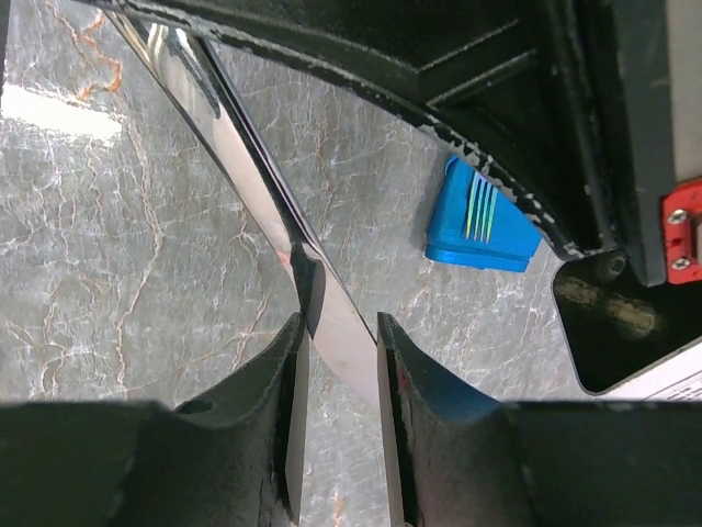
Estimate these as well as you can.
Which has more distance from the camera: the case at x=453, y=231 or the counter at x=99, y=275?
The case

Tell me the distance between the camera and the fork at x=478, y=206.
274 mm

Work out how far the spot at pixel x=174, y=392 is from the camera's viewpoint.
277 mm

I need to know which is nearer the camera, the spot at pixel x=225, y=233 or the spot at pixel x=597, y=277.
The spot at pixel x=597, y=277

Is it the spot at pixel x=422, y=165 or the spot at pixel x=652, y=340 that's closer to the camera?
The spot at pixel x=652, y=340

